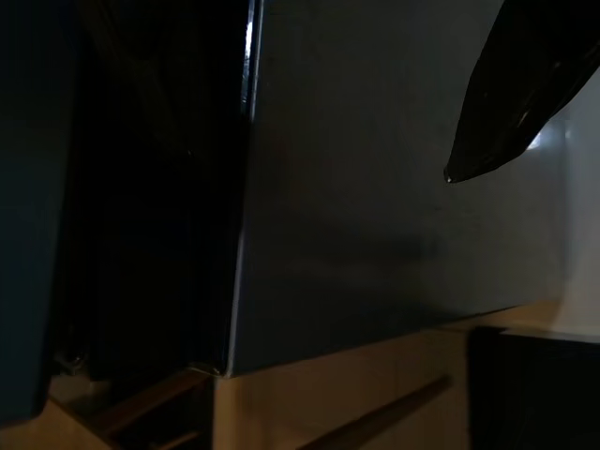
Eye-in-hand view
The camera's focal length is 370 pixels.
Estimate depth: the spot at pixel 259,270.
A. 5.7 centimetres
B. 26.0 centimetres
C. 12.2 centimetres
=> C
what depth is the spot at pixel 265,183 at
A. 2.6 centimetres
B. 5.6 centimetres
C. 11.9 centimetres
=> C
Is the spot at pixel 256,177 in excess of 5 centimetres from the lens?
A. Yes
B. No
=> A
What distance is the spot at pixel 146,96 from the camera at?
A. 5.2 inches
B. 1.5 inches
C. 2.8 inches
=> C
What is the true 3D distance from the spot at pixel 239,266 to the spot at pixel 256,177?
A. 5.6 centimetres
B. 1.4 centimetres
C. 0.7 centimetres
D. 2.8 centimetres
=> D
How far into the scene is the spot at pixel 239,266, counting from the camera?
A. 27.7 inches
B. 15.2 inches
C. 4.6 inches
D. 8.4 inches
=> C
